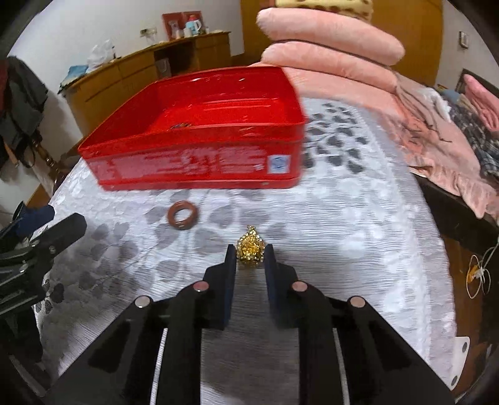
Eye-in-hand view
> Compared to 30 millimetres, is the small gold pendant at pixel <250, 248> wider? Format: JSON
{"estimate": false}
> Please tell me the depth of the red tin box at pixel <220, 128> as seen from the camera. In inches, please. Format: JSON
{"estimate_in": 5.2}
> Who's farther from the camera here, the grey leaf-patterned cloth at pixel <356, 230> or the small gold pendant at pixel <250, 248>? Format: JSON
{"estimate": "grey leaf-patterned cloth"}
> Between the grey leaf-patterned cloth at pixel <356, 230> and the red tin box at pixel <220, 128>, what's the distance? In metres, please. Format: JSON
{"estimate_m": 0.137}
